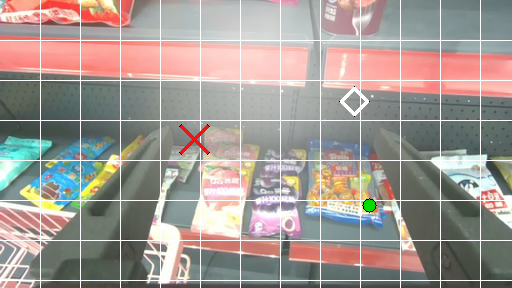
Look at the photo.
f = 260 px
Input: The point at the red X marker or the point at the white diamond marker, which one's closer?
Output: point at the white diamond marker
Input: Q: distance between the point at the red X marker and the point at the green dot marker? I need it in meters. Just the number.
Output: 0.505
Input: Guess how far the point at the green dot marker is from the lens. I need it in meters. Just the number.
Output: 0.571
